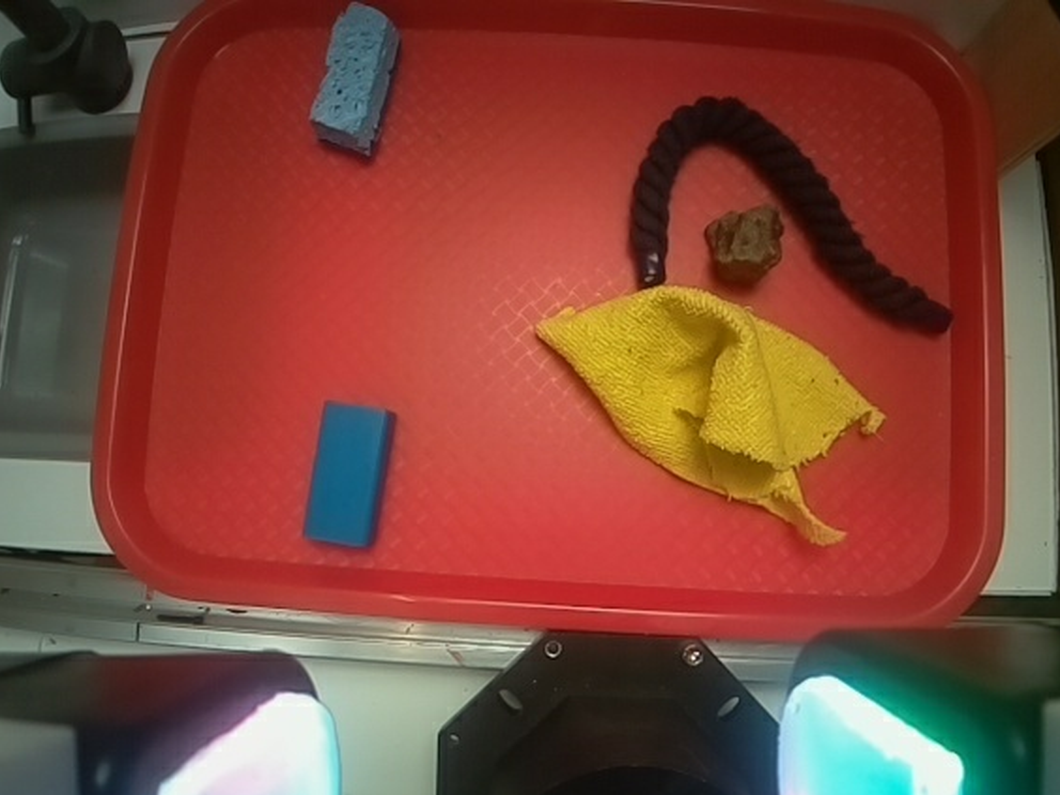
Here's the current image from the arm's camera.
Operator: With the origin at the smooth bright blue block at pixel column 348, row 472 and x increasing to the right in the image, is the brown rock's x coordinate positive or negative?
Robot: Positive
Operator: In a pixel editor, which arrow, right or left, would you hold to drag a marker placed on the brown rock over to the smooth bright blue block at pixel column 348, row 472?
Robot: Left
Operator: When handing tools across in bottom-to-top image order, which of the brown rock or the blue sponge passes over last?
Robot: The blue sponge
